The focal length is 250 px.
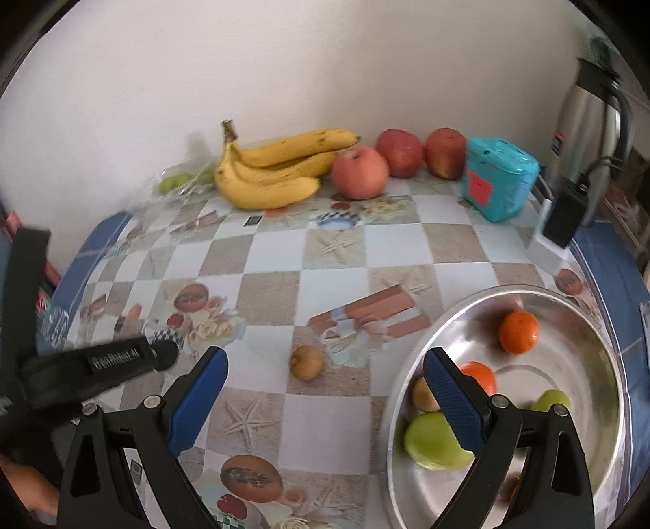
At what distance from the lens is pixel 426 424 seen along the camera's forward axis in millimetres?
124

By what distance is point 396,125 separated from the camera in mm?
343

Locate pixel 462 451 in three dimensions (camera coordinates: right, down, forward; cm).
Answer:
(8.2, 10.1, 10.5)

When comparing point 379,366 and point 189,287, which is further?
point 189,287

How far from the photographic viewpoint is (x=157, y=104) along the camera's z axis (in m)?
0.31

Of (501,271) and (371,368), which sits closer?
(371,368)

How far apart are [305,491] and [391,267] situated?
208 millimetres

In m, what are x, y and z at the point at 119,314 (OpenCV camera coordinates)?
(-0.292, 0.049, 0.265)

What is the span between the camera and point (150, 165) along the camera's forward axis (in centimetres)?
41.5

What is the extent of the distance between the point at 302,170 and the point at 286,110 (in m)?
0.13

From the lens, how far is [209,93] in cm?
31.2

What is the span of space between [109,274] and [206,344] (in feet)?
0.98

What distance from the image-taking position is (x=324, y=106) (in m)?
0.33

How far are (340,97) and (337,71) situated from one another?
45mm

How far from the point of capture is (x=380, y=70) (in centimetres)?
27.4

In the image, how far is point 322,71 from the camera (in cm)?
28.6

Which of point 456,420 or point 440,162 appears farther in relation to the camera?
point 440,162

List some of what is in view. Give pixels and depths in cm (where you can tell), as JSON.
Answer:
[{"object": "metal bowl", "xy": [601, 366]}, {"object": "small brown fruit", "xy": [307, 363], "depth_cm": 17.1}]
